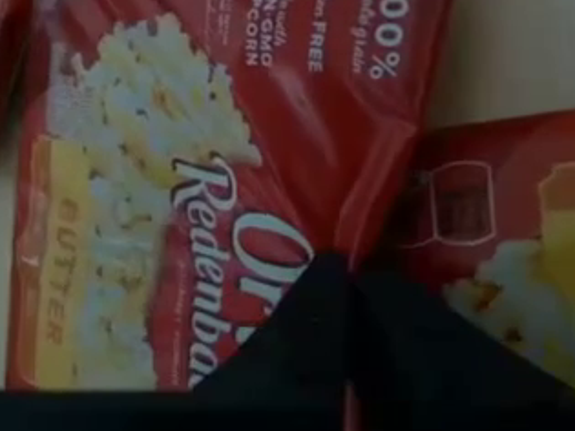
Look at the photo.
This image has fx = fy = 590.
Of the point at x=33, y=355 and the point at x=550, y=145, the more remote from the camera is the point at x=33, y=355.
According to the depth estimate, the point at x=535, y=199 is 4 inches from the camera.
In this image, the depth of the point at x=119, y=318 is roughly 5 inches.
